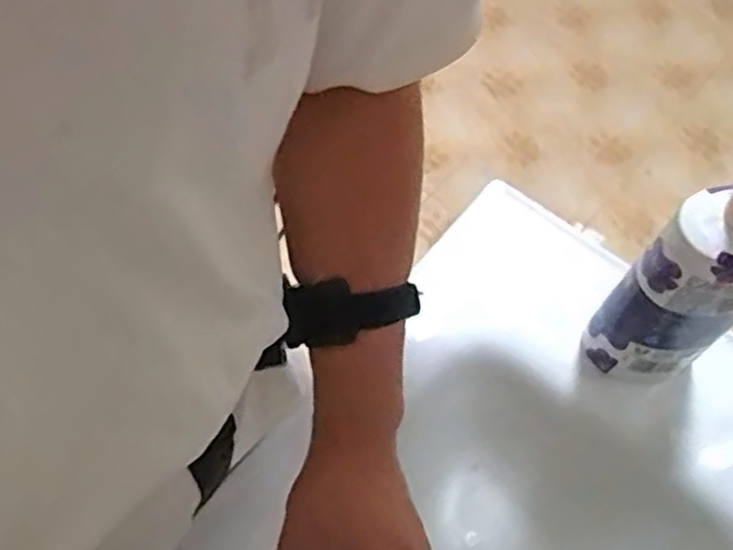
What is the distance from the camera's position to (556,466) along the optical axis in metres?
0.665

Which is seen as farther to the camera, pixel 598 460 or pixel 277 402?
pixel 598 460

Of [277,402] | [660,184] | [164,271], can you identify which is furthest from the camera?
[660,184]

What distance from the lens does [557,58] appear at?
179.4cm

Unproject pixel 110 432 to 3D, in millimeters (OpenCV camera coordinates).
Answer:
(-99, 60, 281)

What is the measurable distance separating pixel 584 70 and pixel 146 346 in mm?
1711

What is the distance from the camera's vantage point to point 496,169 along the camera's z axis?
1709 millimetres

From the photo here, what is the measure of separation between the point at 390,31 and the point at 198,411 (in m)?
0.202

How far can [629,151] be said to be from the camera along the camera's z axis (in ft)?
5.564

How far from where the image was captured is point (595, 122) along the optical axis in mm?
1741

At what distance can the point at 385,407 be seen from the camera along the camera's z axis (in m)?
0.428

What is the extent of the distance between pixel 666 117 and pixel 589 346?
4.219ft

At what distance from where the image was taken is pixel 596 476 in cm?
64.5

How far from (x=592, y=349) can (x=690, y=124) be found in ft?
4.244

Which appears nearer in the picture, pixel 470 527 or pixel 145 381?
pixel 145 381

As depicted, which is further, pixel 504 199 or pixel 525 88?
pixel 525 88

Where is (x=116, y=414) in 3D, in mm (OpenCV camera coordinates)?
(-96, 53, 280)

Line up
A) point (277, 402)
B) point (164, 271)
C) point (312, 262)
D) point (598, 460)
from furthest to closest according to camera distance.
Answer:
1. point (598, 460)
2. point (277, 402)
3. point (312, 262)
4. point (164, 271)

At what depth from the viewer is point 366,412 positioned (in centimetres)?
42.6

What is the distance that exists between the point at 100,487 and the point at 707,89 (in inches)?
69.74

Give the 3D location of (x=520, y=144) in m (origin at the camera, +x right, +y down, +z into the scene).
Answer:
(0.360, -0.307, 1.723)

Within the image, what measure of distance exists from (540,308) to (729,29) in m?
1.582

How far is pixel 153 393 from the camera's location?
28.9 cm
